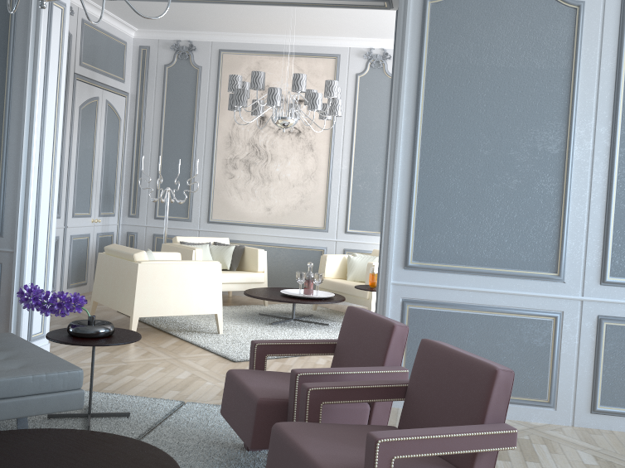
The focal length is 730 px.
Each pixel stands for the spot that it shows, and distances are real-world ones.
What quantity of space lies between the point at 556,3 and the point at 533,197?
3.30ft

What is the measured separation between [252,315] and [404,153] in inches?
122

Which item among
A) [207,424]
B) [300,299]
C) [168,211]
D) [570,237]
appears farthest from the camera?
[168,211]

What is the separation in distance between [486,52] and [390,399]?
207 centimetres

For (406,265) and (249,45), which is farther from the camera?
(249,45)

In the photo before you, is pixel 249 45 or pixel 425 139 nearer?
pixel 425 139

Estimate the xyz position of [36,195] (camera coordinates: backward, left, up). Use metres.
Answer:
(-4.27, 1.59, 0.22)

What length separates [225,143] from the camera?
305 inches

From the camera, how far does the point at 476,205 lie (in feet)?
12.5

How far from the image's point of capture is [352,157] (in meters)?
7.54

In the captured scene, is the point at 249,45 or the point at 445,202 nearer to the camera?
the point at 445,202

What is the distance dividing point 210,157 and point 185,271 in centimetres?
263

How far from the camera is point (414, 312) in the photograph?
153 inches

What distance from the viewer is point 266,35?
7.57 m

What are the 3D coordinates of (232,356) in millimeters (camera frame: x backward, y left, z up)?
(-4837, 520, -799)

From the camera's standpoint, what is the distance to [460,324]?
385cm

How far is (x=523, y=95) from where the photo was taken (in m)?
3.76

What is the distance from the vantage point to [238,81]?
609 cm

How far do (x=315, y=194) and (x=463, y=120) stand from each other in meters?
3.90

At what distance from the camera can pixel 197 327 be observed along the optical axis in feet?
18.9

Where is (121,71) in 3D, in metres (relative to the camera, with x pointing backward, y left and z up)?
(-7.65, 1.99, 1.69)

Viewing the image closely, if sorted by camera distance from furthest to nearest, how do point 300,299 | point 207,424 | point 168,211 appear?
point 168,211 > point 300,299 > point 207,424

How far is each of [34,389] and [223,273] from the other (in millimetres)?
4107
